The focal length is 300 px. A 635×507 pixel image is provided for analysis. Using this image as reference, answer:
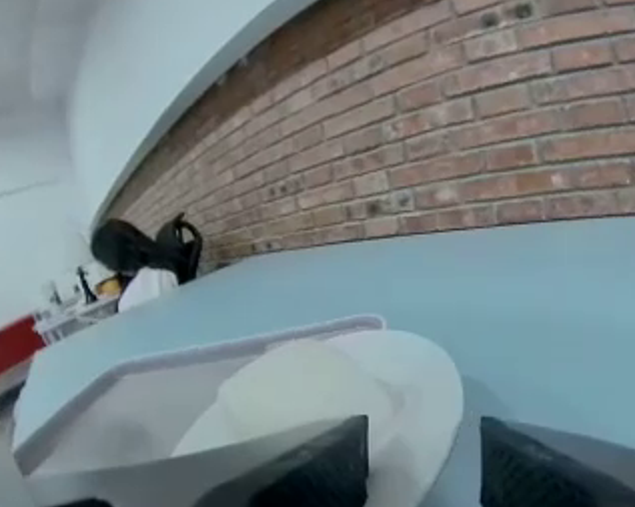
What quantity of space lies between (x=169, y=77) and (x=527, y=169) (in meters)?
1.34

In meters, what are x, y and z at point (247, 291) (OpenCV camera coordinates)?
(-0.145, 0.076, 0.643)

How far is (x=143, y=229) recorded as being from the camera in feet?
7.67

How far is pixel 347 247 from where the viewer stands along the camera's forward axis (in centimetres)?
81.2

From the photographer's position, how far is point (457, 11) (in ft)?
1.67

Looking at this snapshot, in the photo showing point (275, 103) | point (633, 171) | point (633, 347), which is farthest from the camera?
point (275, 103)

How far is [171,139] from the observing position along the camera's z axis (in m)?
1.57

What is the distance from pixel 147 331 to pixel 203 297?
0.17m

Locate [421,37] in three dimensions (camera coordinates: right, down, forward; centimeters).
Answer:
(20.0, -49.7, 58.3)

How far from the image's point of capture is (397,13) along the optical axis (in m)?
0.60

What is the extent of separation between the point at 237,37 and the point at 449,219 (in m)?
0.81

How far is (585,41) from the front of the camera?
1.150 feet

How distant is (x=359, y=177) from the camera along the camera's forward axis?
81.1 cm

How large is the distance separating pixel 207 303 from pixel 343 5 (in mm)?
797

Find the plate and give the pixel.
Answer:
(365, 397)

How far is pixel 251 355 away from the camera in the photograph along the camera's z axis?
0.28 meters

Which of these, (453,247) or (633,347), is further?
(453,247)

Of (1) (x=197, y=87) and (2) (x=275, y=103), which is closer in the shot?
(2) (x=275, y=103)
